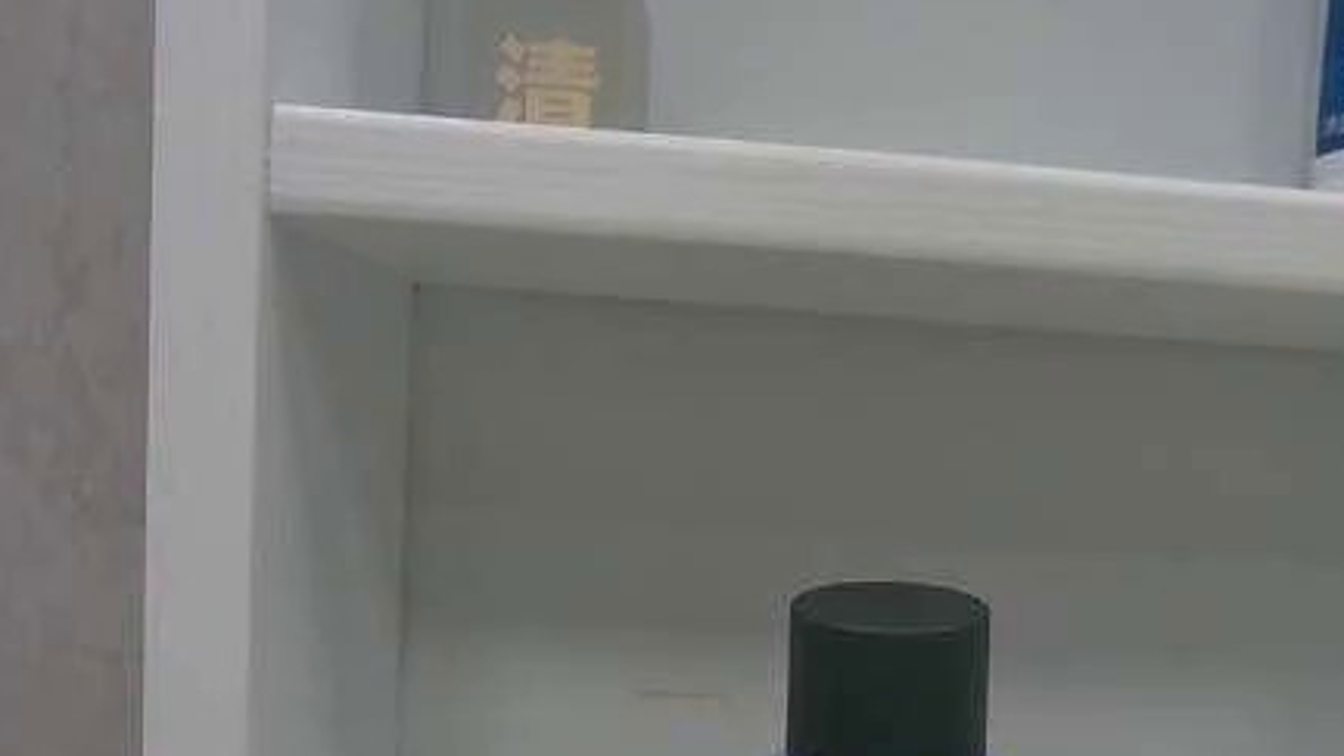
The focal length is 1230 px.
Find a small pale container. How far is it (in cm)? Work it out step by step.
Pixel: (558, 32)
Opposite edges: (468, 35), (648, 35)
Size in pixels = 648 - 468 = 180 px
Actual size ≈ 3.4 cm
Depth = focal length * actual size / size in pixels = 1230 * 3.4 / 180 = 23.2 cm
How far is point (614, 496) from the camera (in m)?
0.299
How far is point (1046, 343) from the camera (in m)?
0.302
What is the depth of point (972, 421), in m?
0.304
